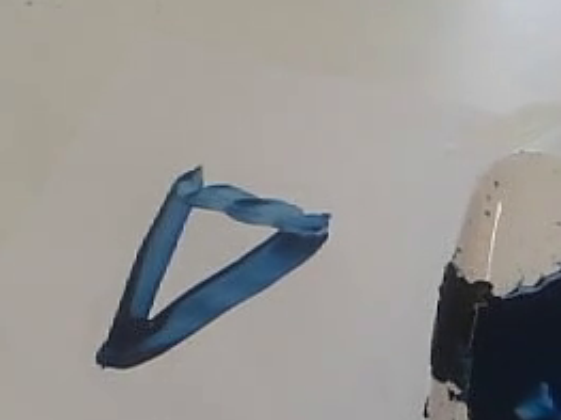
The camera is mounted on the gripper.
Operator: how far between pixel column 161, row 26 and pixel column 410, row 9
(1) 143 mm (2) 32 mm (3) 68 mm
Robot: (1)
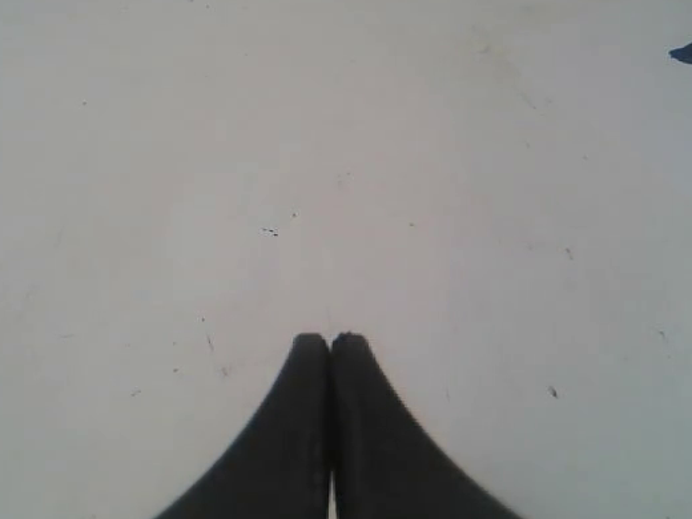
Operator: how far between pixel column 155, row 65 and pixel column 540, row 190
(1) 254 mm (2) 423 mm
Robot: (1)
